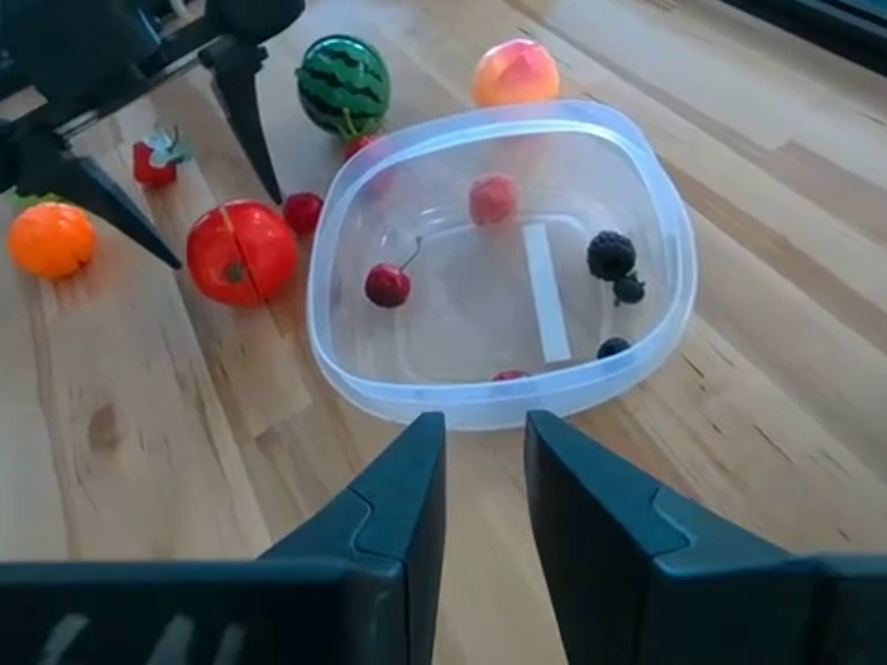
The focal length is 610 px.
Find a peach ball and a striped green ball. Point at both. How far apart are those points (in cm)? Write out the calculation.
Peach ball: at (516, 72), depth ≈ 36.3 cm
Striped green ball: at (340, 82), depth ≈ 37.6 cm
Difference across the image ≈ 10.8 cm
Depth difference = 37.6 - 36.3 = 1.3 cm
Straight-line distance = √(difference across the image² + depth difference²) = √(10.8² + 1.3²) = 10.9 cm
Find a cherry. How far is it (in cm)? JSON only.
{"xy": [385, 283], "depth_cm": 32.0}
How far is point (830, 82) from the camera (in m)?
0.353
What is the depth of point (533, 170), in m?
0.361
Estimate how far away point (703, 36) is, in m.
0.400
